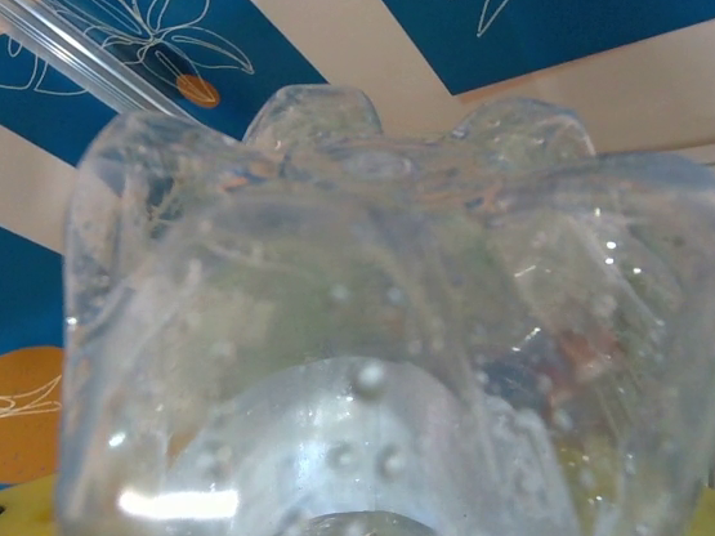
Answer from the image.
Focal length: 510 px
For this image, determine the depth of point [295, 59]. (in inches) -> 22.2 in
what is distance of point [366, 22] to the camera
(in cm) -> 49.0 cm
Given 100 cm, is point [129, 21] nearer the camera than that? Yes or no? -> Yes
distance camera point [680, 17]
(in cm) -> 39.7 cm
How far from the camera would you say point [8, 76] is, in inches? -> 23.0 in
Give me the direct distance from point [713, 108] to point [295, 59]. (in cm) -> 41.7 cm
